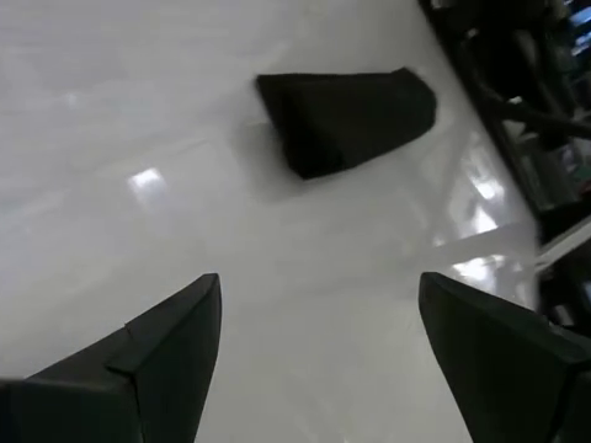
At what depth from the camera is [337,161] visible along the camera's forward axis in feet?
0.829

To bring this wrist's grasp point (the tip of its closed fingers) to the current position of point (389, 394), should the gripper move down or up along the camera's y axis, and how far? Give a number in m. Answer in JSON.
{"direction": "down", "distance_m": 0.093}

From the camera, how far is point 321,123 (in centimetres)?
24.7

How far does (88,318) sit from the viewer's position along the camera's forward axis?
5.65 inches

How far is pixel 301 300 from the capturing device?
0.756ft

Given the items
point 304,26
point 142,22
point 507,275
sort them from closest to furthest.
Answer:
point 142,22 < point 304,26 < point 507,275

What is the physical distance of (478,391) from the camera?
0.081 meters

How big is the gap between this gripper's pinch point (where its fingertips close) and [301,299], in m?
0.124

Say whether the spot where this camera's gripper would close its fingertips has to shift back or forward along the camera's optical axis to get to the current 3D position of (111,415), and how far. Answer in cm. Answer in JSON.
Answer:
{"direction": "back", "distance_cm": 5.8}

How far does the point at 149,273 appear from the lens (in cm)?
16.7

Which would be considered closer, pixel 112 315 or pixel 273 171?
pixel 112 315

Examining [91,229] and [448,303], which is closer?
[448,303]

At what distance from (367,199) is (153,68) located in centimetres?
18.9

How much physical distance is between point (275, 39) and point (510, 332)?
0.934ft

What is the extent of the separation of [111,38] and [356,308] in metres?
0.212

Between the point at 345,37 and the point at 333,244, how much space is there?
0.238m

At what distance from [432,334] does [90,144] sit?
0.153 metres

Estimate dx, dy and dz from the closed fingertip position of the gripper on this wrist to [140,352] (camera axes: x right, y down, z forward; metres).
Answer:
(-0.031, 0.001, -0.047)

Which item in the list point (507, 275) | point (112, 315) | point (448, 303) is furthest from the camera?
point (507, 275)

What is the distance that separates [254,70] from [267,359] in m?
0.187

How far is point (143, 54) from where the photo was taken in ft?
0.677

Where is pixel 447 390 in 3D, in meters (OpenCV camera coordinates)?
(0.119, 0.132, 0.313)

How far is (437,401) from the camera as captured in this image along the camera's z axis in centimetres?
29.8

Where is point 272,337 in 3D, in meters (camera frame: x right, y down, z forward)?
(-0.012, 0.060, 0.205)

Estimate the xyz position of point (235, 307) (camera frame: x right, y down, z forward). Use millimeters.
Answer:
(-29, 42, 194)

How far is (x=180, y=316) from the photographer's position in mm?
77

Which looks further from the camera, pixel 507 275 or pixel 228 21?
pixel 507 275
